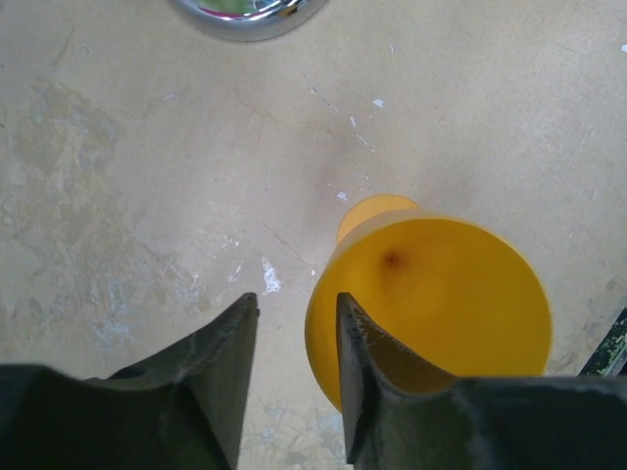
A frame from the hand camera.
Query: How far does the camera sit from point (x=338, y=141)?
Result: 28.1 centimetres.
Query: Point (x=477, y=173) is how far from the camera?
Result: 27.5 centimetres.
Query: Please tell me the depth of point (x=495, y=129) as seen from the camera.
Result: 26.8 centimetres.
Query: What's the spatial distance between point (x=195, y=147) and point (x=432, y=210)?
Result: 18.7 centimetres.
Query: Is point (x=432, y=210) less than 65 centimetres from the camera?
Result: Yes.
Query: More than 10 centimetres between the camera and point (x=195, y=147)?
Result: Yes.
